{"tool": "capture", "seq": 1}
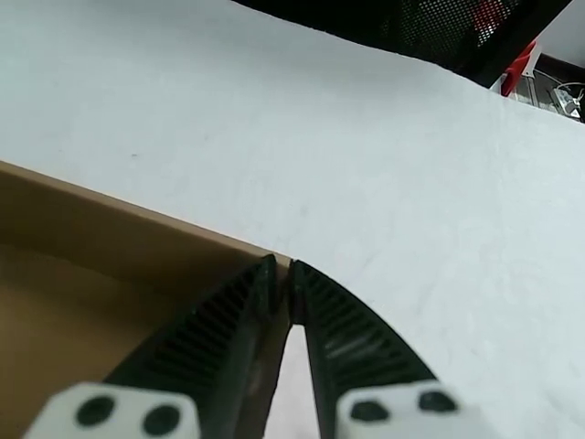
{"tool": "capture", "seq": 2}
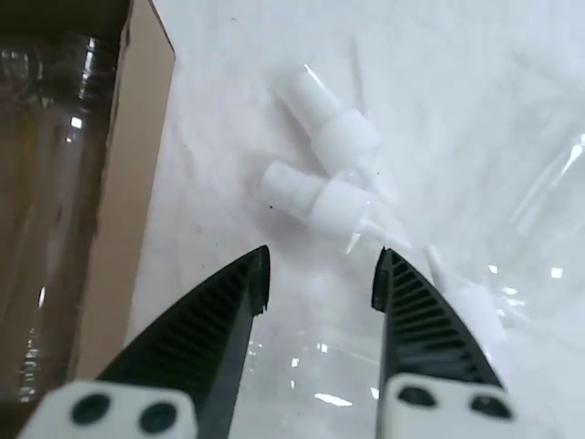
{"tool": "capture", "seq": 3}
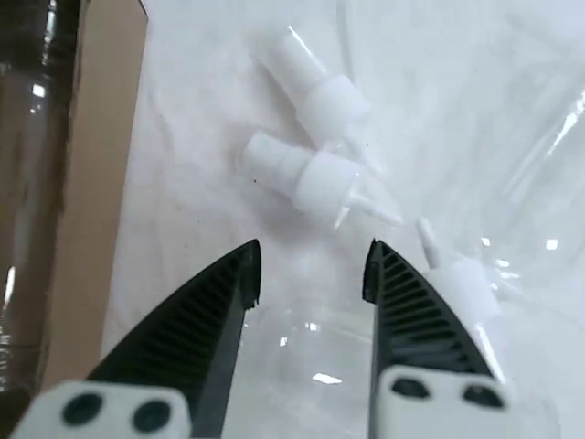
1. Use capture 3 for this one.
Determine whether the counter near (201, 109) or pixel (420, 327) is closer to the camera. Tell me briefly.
pixel (420, 327)
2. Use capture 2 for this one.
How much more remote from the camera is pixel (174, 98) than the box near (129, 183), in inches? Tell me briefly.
1.3 inches more distance.
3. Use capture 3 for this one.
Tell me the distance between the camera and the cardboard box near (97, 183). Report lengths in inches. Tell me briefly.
The cardboard box near (97, 183) sits about 5.5 inches away.
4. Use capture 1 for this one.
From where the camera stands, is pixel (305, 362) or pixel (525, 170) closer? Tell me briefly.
Pixel (305, 362) is closer to the camera.
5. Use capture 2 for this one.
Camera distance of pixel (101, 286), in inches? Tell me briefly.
Roughly 5.0 inches from the viewpoint.
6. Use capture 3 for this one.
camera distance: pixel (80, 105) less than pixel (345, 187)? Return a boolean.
true
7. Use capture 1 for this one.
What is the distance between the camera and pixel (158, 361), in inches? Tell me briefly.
I'd say 3.5 inches.
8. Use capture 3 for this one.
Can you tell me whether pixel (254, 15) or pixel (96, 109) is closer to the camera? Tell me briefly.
That's pixel (96, 109).
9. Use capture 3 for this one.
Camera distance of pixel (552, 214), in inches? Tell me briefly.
Looks like 6.9 inches.
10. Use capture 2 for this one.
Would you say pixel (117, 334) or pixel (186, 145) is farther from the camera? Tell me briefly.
I'd go with pixel (186, 145).
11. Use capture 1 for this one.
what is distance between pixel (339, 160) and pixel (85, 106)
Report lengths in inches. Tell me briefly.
That's roughly 5.8 inches.
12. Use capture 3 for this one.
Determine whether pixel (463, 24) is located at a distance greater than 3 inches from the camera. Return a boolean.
true
